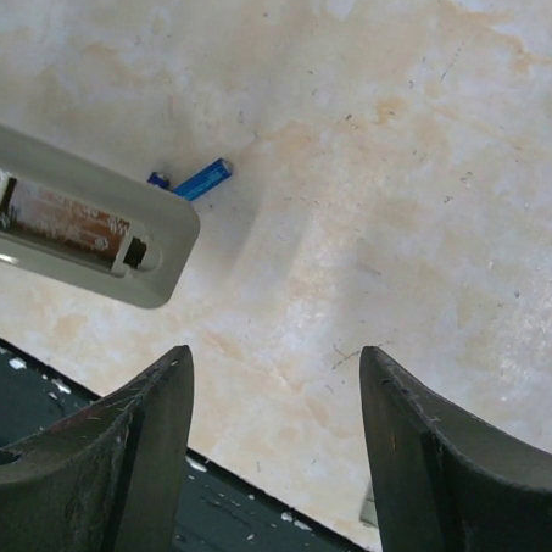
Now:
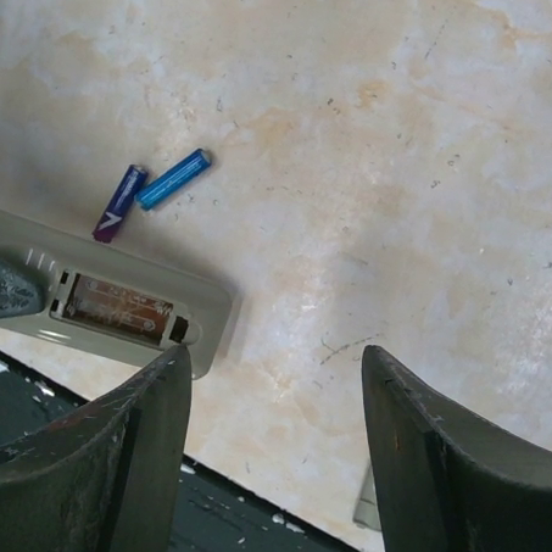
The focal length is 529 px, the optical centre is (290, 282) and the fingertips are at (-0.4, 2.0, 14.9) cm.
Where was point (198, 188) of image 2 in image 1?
[218, 196]
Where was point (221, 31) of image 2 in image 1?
[244, 45]
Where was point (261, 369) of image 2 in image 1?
[274, 372]
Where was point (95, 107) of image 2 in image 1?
[119, 115]
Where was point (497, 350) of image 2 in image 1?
[503, 360]
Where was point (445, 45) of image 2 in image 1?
[461, 67]
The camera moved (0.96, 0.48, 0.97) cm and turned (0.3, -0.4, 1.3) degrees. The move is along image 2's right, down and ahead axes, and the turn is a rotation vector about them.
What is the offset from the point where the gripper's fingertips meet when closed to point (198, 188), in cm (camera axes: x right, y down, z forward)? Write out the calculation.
Same point in image 1: (218, 196)
Lens distortion: small
Corrected for the turn = (218, 196) rotated by (-0.3, 0.4, -1.3) degrees = (220, 201)
Disparity in x = 220 - 198 = 22 px
Pixels from centre = 220 - 290 = -70 px
Depth = (focal length · move right - pixels from centre · move ahead) / disparity = (529 · 0.96 - (-70) · 0.97) / 22 = (507.84 - (-67.9)) / 22 = 575.74 / 22 = 26.2 cm
Right of the camera = (x - centre x) · depth / focal length = (198 - 290) · 26.2 / 529 = -4.6 cm
Down from the camera = (y - centre y) · depth / focal length = (188 - 282) · 26.2 / 529 = -4.7 cm
Offset = (right, down, depth) - fingertips = (-4.6, -4.7, 26.2) - (-0.4, 2.0, 14.9) = (-4.2, -6.7, 11.3) cm
Between the fingers? no
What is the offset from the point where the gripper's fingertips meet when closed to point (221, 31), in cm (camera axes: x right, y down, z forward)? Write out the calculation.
Same point in image 1: (244, 45)
Lens distortion: small
Corrected for the turn = (244, 45) rotated by (-0.3, 0.4, -1.3) degrees = (243, 50)
Disparity in x = 243 - 221 = 22 px
Pixels from centre = 243 - 290 = -47 px
Depth = (focal length · move right - pixels from centre · move ahead) / disparity = (529 · 0.96 - (-47) · 0.97) / 22 = (507.84 - (-45.59)) / 22 = 553.43 / 22 = 25.2 cm
Right of the camera = (x - centre x) · depth / focal length = (221 - 290) · 25.2 / 529 = -3.3 cm
Down from the camera = (y - centre y) · depth / focal length = (31 - 282) · 25.2 / 529 = -12.0 cm
Offset = (right, down, depth) - fingertips = (-3.3, -12.0, 25.2) - (-0.4, 2.0, 14.9) = (-2.9, -14.0, 10.3) cm
Between the fingers? no
